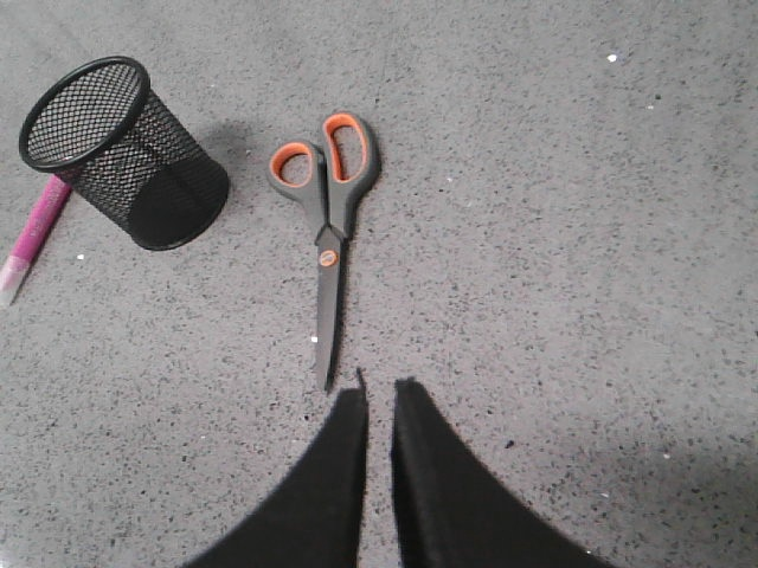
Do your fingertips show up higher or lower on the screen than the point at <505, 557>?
The fingertips are higher in the image.
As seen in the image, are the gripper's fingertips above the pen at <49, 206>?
No.
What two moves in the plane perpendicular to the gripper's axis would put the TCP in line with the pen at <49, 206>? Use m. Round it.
Move the gripper 0.26 m left and 0.04 m down.
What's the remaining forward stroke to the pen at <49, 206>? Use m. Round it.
0.35 m along the approach axis.
